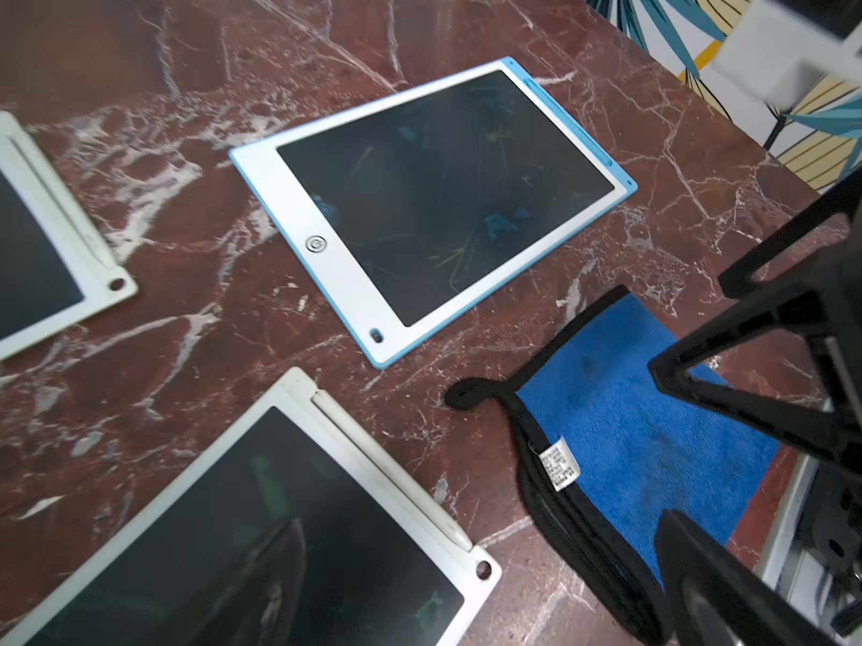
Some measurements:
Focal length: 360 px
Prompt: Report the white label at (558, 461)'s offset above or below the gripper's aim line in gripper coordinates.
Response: Move 3.0 inches down.

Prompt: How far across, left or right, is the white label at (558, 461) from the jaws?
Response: 1.8 inches to the right.

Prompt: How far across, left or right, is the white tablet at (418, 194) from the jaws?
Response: 1.9 inches to the left.

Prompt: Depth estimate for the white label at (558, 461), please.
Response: 8.3 inches or so.

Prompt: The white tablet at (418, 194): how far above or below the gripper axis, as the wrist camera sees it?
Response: That's 1.7 inches up, gripper frame.

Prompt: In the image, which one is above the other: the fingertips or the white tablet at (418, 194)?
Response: In the image, the white tablet at (418, 194) is above the fingertips.

